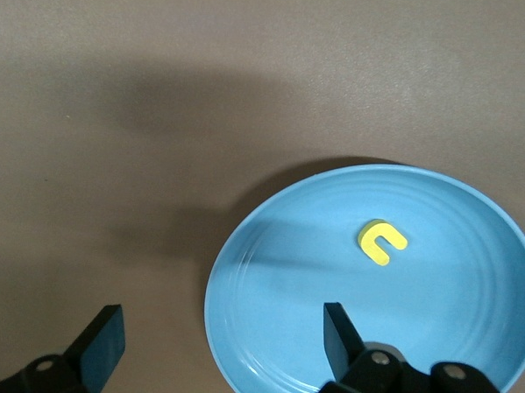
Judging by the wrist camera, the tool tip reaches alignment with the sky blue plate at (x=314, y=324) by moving down.
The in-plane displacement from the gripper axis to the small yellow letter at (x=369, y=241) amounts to 85 mm right and 21 mm up.
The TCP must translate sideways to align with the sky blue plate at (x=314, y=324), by 57 mm right.
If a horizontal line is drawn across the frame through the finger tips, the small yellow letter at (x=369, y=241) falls above it.
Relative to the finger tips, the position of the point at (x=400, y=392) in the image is lower.
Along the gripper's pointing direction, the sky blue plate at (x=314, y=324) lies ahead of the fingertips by 60 mm.
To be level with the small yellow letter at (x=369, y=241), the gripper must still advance 41 mm.
